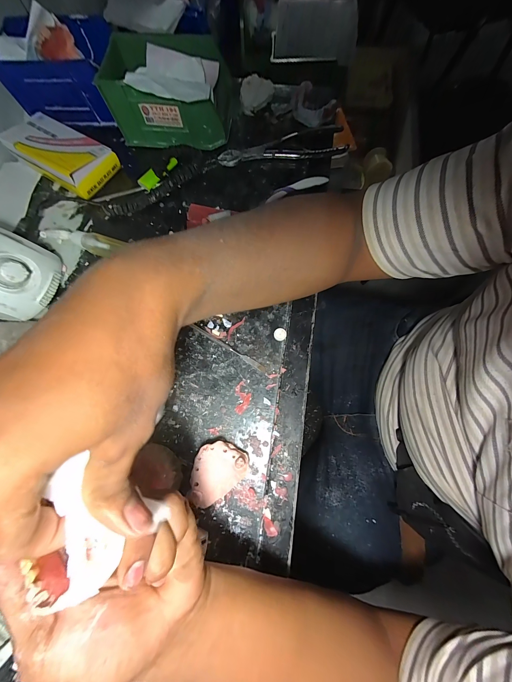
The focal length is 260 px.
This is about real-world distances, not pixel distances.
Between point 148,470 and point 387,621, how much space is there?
288mm

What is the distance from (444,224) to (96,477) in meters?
0.29

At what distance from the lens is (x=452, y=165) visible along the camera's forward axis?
0.21 m

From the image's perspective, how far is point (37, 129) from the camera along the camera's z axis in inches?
14.77

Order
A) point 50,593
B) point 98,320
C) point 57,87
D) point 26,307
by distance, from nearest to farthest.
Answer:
point 98,320
point 50,593
point 26,307
point 57,87

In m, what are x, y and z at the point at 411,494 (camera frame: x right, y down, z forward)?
(0.225, 0.223, 0.372)

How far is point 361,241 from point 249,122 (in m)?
0.30

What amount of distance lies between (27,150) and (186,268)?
0.44 meters

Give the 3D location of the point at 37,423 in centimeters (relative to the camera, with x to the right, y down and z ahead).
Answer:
(-7.7, 2.9, 9.0)

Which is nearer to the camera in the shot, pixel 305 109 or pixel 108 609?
pixel 108 609

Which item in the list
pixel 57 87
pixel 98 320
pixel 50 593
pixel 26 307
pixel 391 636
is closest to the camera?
pixel 98 320

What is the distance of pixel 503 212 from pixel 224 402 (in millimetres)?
300

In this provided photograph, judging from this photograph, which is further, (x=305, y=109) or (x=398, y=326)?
(x=398, y=326)

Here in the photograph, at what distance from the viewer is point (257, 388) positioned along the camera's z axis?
311 millimetres

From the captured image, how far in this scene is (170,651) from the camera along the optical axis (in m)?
0.16

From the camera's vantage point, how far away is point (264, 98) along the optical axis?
389mm

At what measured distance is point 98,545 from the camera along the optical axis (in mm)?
132

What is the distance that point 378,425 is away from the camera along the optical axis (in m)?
0.41

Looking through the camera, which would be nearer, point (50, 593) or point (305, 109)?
point (50, 593)

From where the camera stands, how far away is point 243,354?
32.2 cm

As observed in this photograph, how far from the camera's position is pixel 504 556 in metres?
0.23

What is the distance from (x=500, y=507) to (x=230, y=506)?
0.839 feet

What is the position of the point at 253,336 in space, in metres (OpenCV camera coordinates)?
(-0.004, -0.006, 0.330)
